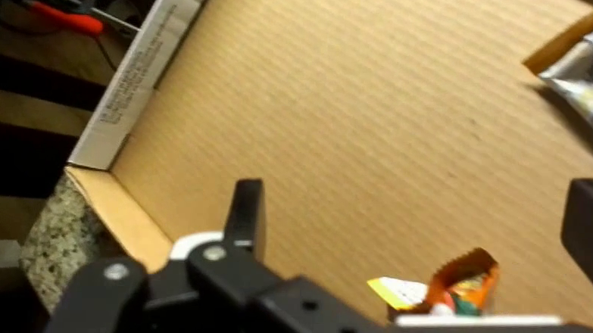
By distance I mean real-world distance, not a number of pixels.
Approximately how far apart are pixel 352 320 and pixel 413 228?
9.59 inches

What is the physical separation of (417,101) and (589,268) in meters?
0.20

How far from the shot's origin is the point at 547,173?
289mm

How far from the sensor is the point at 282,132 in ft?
1.26

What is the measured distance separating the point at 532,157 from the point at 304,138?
0.477 feet

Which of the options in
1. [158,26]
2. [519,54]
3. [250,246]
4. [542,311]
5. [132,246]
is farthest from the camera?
[158,26]

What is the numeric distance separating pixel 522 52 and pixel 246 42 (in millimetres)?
198

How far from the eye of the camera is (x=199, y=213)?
1.354 ft

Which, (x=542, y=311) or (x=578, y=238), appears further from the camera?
(x=542, y=311)

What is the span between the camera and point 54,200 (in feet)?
1.68

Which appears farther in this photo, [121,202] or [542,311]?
[121,202]

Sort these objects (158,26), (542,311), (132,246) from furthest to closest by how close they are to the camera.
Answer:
(158,26) → (132,246) → (542,311)

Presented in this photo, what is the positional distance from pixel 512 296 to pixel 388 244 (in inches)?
2.96

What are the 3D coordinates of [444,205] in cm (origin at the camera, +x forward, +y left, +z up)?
(31.6, -8.5, -2.2)

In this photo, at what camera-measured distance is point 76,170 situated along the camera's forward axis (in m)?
0.45

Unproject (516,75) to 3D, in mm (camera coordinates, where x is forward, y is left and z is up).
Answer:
(304, -123, 51)

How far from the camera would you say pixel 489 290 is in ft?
0.97

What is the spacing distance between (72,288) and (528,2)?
288 mm

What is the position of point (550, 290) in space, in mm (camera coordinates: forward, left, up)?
(281, -129, -63)

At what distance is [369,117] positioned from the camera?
1.145 feet

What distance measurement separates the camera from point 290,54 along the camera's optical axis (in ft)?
1.27

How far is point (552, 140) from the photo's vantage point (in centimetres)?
28.9

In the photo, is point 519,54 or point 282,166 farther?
point 282,166
